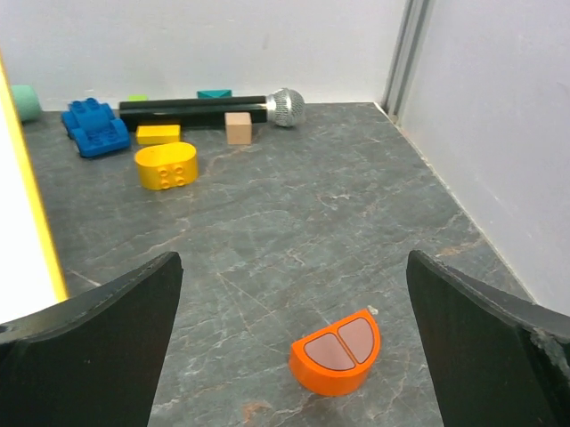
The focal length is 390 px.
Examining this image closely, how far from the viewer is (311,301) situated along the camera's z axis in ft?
1.054

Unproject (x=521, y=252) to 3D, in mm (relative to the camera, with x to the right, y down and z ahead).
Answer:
(243, 40, 383)

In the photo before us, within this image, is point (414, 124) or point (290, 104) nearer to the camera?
point (290, 104)

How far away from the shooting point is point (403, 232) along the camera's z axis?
0.392m

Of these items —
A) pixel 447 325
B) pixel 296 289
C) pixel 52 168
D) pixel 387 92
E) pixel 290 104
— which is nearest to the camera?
pixel 447 325

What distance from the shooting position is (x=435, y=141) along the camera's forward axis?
51.6 cm

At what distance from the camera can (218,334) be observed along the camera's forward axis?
294 millimetres

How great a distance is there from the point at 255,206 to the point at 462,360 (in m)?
0.323

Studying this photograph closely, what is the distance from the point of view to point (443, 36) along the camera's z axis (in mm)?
478

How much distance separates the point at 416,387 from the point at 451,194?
0.832 ft

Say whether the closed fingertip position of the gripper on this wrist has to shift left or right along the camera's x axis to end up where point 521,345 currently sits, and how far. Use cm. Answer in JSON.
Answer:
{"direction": "right", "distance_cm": 4.2}

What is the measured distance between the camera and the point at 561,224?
337 mm

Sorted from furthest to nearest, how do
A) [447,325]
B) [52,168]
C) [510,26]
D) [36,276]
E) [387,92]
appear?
[387,92] → [52,168] → [510,26] → [36,276] → [447,325]

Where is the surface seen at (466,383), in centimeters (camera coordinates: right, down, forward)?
(4.6, 4.3, 9.5)

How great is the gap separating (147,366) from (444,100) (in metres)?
0.488

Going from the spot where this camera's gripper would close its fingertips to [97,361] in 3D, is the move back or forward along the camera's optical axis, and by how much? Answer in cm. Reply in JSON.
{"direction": "back", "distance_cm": 6.1}

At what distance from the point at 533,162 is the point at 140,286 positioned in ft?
1.263

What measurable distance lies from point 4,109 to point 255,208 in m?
0.230

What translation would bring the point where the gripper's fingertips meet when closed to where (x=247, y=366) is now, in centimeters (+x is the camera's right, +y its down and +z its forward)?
(-3.1, 9.3, 12.7)

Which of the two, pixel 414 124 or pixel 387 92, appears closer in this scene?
pixel 414 124

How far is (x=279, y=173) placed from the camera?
1.489ft

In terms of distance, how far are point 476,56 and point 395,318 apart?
1.031ft

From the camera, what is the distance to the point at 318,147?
1.645 feet

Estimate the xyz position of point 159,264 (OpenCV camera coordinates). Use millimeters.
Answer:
(-41, 17, 127)

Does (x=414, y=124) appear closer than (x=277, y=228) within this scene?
No

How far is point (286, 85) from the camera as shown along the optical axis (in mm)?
592

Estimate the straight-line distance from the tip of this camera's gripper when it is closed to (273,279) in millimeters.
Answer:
192
